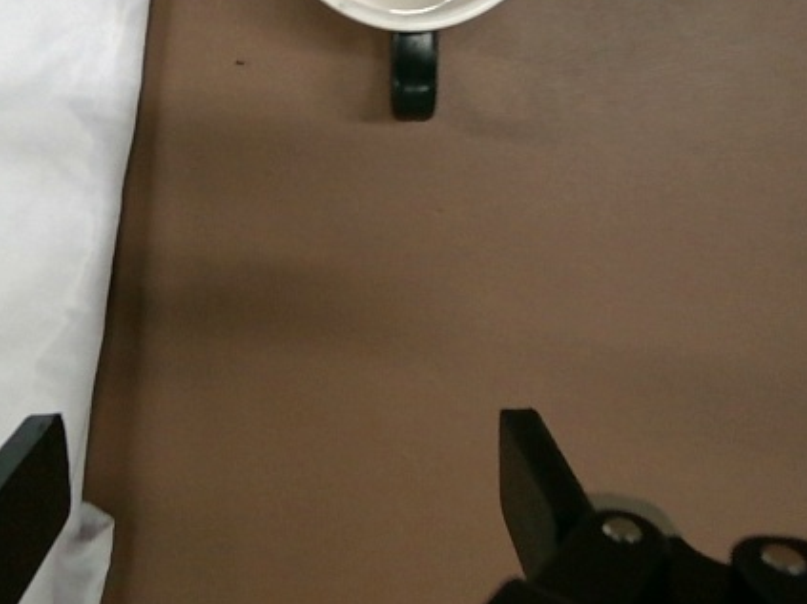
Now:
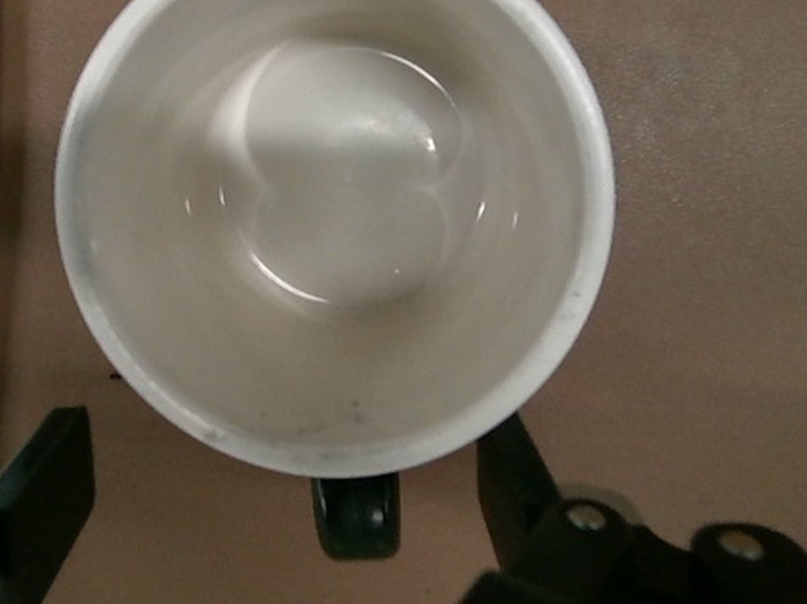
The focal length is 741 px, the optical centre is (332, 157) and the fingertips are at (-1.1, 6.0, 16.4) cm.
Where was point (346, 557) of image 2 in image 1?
[405, 114]
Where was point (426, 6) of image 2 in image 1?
out of view
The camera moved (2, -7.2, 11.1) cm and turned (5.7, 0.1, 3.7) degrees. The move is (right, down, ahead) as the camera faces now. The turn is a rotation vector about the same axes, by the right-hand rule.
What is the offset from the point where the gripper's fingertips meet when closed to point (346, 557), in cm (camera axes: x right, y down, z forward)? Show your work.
Same point in image 1: (405, 114)
Lens distortion: small
Without the rotation = (405, 114) rotated by (-5.7, -0.1, -3.7) degrees = (403, 183)
Parallax in y = 183 - 557 = -374 px
Pixels from centre = 183 - 157 = 26 px
Depth = (focal length · move down - pixels from centre · move ahead) / parallax = (741 · (-7.2) - 26 · 11.1) / (-374) = (-5335.2 - 288.6) / (-374) = -5623.8 / (-374) = 15.0 cm
Right of the camera = (x - centre x) · depth / focal length = (346 - 332) · 15.0 / 741 = 0.3 cm
Down from the camera = (y - centre y) · depth / focal length = (557 - 157) · 15.0 / 741 = 8.1 cm
Offset = (right, down, depth) - fingertips = (0.3, 8.1, 15.0) - (-1.1, 6.0, 16.4) = (1.4, 2.1, -1.4) cm
Would the fingertips close on that exact spot? no
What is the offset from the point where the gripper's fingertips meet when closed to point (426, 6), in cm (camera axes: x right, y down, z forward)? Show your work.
Same point in image 1: out of view, so can't triangulate
Estimated depth ≈ 14.8 cm
Right of the camera = (x - centre x) · depth / focal length = (426 - 332) · 14.8 / 741 = 1.9 cm
Down from the camera = (y - centre y) · depth / focal length = (6 - 157) · 14.8 / 741 = -3.0 cm
Offset = (right, down, depth) - fingertips = (1.9, -3.0, 14.8) - (-1.1, 6.0, 16.4) = (3.0, -9.0, -1.6) cm
Would the fingertips close on that exact spot? no
